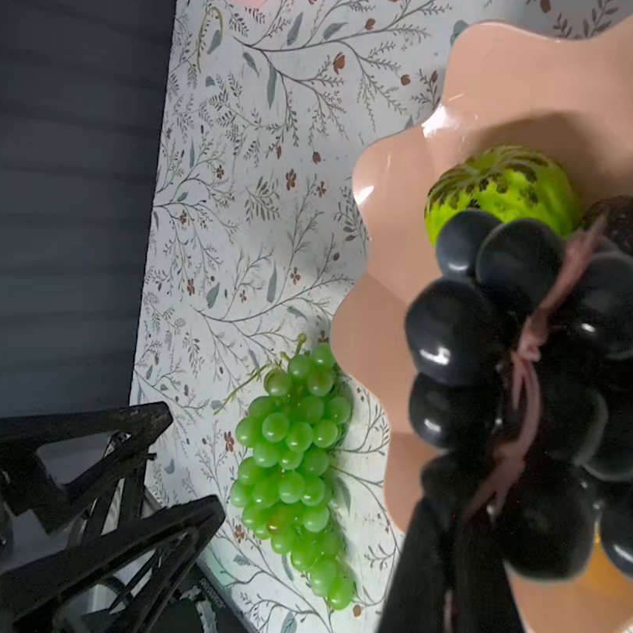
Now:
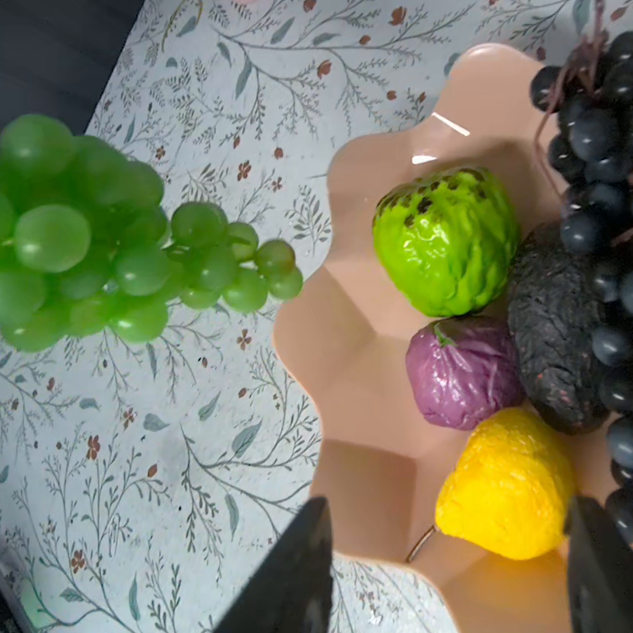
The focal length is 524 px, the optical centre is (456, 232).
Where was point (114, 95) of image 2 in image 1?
[172, 123]
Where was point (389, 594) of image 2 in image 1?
hidden
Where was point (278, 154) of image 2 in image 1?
[316, 158]
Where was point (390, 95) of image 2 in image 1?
[404, 80]
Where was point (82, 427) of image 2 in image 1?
[217, 425]
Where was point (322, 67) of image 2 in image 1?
[337, 62]
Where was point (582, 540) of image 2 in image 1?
on the gripper
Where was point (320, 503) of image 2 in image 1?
on the gripper
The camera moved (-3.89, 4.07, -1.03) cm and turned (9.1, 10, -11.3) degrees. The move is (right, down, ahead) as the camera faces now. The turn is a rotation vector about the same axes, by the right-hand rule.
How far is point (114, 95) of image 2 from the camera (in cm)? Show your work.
In image 1: (172, 123)
Lens distortion: small, but non-square pixels can throw off triangulation
Estimated depth ≈ 58.2 cm
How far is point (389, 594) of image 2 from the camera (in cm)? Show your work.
In image 1: hidden, so can't triangulate
Estimated depth ≈ 28.5 cm
